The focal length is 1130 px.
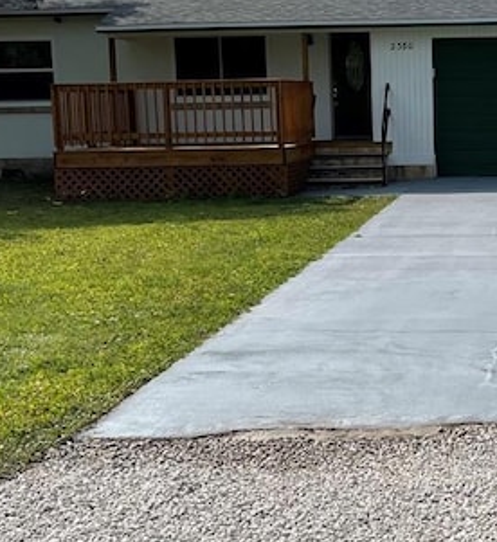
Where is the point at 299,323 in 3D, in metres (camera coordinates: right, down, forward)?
(0.33, 0.34, 7.29)

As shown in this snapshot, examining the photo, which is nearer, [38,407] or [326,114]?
[38,407]

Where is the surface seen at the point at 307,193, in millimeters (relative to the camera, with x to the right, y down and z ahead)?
(838, -1104, 16033)

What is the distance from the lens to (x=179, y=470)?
15.1ft

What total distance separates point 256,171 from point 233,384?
32.7 ft

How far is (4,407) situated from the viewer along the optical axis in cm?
550

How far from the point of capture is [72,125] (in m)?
16.2

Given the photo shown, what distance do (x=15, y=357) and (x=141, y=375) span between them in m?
0.89

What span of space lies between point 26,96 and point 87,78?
3.73ft

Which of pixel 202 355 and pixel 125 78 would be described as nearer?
pixel 202 355

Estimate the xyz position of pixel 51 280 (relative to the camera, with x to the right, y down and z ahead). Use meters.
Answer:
(-1.57, 0.07, 9.23)

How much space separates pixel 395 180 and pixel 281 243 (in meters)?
6.89

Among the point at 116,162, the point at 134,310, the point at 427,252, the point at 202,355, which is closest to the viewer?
the point at 202,355

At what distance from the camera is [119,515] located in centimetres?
414

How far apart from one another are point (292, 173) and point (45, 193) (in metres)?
3.82

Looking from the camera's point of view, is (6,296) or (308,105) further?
(308,105)

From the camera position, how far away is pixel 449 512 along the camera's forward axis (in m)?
3.98

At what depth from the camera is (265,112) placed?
1622cm

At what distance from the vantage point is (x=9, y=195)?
16.9 metres

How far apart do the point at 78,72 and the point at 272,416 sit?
47.7ft

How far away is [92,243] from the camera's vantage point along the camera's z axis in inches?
448

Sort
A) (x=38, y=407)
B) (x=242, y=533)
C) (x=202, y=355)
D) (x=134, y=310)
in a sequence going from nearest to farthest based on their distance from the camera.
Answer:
(x=242, y=533), (x=38, y=407), (x=202, y=355), (x=134, y=310)

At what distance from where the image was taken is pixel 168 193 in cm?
1597
